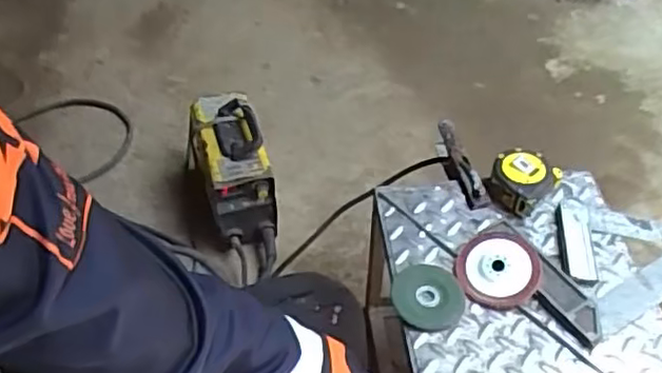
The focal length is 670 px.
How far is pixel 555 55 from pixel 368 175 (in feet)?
1.887

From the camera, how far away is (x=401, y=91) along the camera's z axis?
1.499m

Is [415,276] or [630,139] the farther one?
[630,139]

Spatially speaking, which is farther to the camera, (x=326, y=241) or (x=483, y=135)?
(x=483, y=135)

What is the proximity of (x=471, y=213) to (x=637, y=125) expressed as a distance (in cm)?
75.1

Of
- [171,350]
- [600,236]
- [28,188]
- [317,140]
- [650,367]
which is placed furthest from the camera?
[317,140]

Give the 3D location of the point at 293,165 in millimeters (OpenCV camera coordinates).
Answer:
(-75, -41, 1341)

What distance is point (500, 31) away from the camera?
1662mm

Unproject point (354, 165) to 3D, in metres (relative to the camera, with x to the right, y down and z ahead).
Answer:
(0.048, -0.041, 1.355)

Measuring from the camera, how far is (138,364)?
32.7 centimetres

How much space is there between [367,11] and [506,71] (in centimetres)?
36.4

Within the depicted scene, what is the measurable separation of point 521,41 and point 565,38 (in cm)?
11.7

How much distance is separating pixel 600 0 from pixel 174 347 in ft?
5.594

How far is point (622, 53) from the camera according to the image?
1.576m

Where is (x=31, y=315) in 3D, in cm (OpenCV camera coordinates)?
(-12.4, 5.3, 27.8)

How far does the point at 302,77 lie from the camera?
5.033ft

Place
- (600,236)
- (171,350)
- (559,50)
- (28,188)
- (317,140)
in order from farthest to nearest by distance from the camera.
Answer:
(559,50) → (317,140) → (600,236) → (171,350) → (28,188)

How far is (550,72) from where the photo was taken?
5.018ft

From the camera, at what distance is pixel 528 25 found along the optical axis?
65.61 inches

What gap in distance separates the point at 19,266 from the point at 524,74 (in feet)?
4.580

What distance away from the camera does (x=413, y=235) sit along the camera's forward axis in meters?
0.849

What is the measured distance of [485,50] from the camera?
1608mm

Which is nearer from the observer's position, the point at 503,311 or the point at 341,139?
the point at 503,311
